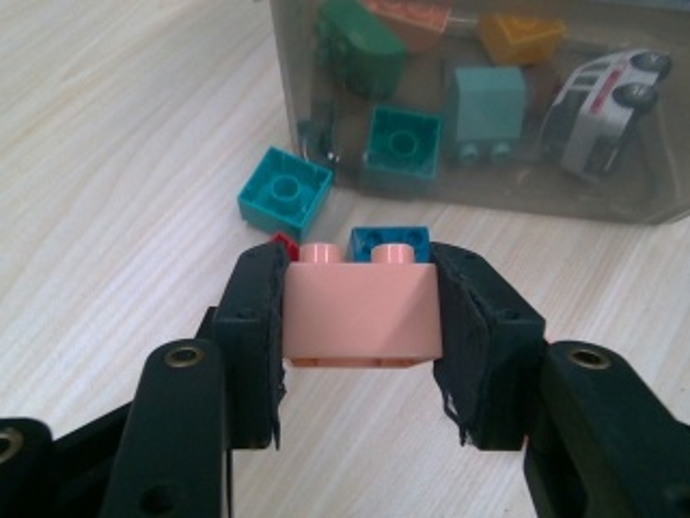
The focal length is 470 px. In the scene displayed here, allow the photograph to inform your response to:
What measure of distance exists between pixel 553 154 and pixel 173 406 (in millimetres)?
171

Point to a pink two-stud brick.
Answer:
(363, 311)

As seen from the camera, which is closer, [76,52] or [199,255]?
[199,255]

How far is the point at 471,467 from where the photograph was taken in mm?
189

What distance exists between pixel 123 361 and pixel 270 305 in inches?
5.54

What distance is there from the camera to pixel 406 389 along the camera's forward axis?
198mm

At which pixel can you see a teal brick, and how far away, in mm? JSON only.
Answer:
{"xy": [285, 195], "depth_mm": 214}

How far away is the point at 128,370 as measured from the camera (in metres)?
0.191

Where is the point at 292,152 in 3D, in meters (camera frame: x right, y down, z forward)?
(-0.028, -0.055, 0.240)

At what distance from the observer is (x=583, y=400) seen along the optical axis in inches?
2.48

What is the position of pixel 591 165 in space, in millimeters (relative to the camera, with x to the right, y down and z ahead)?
(97, -37, 190)

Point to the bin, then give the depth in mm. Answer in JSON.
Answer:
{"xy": [507, 182], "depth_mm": 210}

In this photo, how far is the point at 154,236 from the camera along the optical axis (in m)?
0.215

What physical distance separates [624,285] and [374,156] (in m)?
0.133

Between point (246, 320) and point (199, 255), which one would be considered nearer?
point (246, 320)

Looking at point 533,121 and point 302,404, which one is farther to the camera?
point 302,404

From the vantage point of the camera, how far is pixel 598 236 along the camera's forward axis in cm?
23.6

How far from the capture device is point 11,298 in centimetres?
19.8

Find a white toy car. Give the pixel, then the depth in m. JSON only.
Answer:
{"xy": [604, 91], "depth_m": 0.149}

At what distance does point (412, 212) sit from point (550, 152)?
6.9 centimetres

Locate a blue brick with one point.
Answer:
(391, 240)

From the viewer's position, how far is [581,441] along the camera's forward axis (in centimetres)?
6.0
